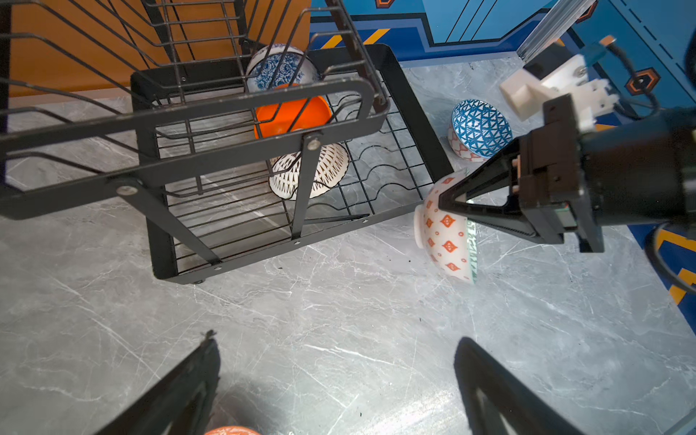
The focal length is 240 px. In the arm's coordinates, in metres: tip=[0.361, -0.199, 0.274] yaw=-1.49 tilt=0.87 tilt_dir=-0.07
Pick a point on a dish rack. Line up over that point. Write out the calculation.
Dish rack: at (204, 198)
Where the gripper would land: (303, 330)
Gap right in the image ≈ -0.155 m
Gap up in the image ≈ 0.171 m
Image right, in the arm's axes = (cos(yaw), sin(yaw)) = (cos(-1.49), sin(-1.49)) = (0.081, -0.997)
Image up, in the arm's axes = (-sin(yaw), cos(yaw)) = (0.997, 0.081)
Move = gap right · image right + gap up · image up = -0.155 · (0.081, -0.997) + 0.171 · (0.997, 0.081) = (0.158, 0.168) m
New position = tip + move = (0.361, -0.199) + (0.158, 0.168) = (0.519, -0.031) m
Distance to move = √(0.158² + 0.168²) = 0.231 m
Lined up before moving (within 0.02 m)? 0.231 ≥ 0.02, so no
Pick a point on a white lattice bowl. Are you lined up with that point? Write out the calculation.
White lattice bowl: at (332, 166)
Where the gripper would land: (303, 330)
Gap right in the image ≈ 0.030 m
Gap up in the image ≈ 0.208 m
Image right, in the arm's axes = (cos(yaw), sin(yaw)) = (cos(-1.49), sin(-1.49)) = (0.081, -0.997)
Image up, in the arm's axes = (-sin(yaw), cos(yaw)) = (0.997, 0.081)
Move = gap right · image right + gap up · image up = 0.030 · (0.081, -0.997) + 0.208 · (0.997, 0.081) = (0.210, -0.013) m
New position = tip + move = (0.361, -0.199) + (0.210, -0.013) = (0.571, -0.212) m
Distance to move = √(0.210² + (-0.013)²) = 0.210 m
Lined up (within 0.02 m)? 0.210 ≥ 0.02, so no
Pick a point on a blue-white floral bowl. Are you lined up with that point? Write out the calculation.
Blue-white floral bowl: at (262, 70)
Where the gripper would land: (303, 330)
Gap right in the image ≈ -0.074 m
Gap up in the image ≈ 0.304 m
Image right, in the arm's axes = (cos(yaw), sin(yaw)) = (cos(-1.49), sin(-1.49)) = (0.081, -0.997)
Image up, in the arm's axes = (-sin(yaw), cos(yaw)) = (0.997, 0.081)
Move = gap right · image right + gap up · image up = -0.074 · (0.081, -0.997) + 0.304 · (0.997, 0.081) = (0.297, 0.098) m
New position = tip + move = (0.361, -0.199) + (0.297, 0.098) = (0.658, -0.101) m
Distance to move = √(0.297² + 0.098²) = 0.313 m
Lined up (within 0.02 m)? 0.313 ≥ 0.02, so no
